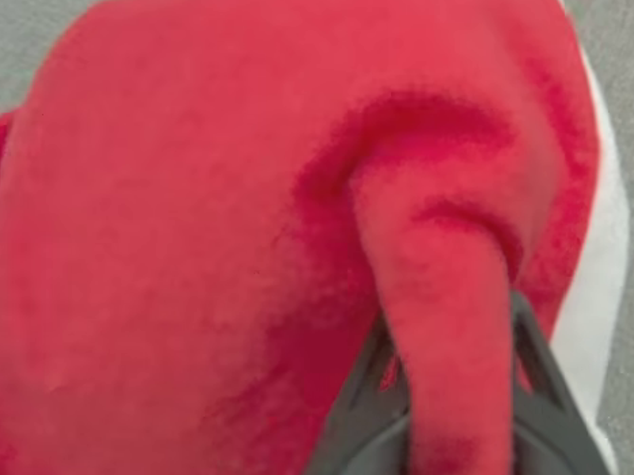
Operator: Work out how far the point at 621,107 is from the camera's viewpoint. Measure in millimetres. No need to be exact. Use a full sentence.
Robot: The distance from the camera to the point at 621,107 is 232 mm.
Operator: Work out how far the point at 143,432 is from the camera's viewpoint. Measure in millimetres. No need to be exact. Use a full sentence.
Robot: The distance from the camera to the point at 143,432 is 122 mm.
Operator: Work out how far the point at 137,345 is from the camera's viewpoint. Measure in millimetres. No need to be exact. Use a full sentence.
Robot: The distance from the camera to the point at 137,345 is 116 mm.
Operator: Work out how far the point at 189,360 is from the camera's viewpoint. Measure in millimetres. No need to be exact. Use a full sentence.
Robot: The distance from the camera to the point at 189,360 is 114 mm.
